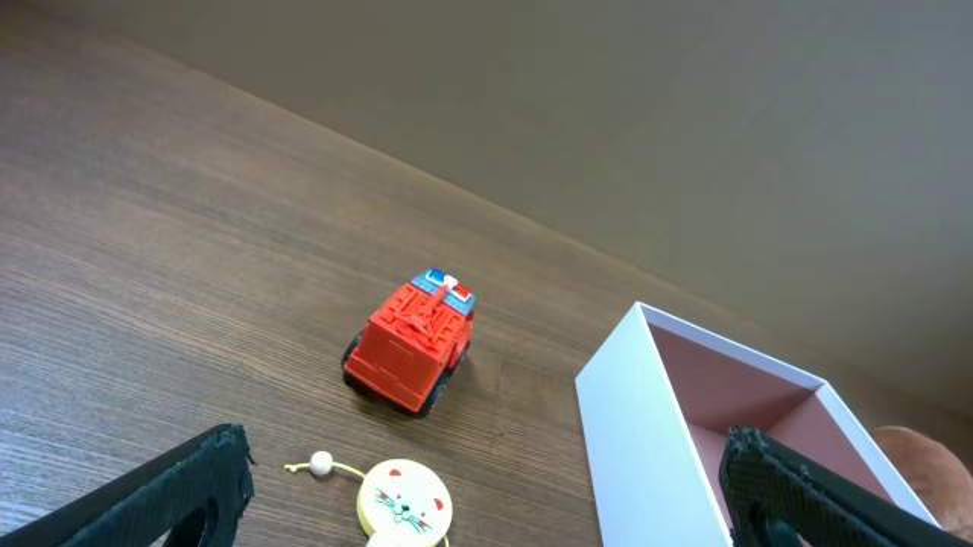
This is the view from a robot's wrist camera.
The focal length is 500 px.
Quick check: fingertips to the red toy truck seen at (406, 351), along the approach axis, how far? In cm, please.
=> 15.3 cm.
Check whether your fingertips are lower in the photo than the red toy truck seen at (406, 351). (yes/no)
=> Yes.
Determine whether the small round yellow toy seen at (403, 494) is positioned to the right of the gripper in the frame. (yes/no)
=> No.
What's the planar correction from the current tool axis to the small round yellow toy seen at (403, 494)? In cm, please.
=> 4.3 cm to the left, then 14.5 cm down.
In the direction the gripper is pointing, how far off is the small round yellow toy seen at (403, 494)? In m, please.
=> 0.110 m.
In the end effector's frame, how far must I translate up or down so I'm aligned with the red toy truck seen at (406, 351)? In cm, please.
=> 8.4 cm down.
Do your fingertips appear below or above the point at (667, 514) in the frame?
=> Above.
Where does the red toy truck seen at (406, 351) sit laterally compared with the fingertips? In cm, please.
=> 4.4 cm to the left.
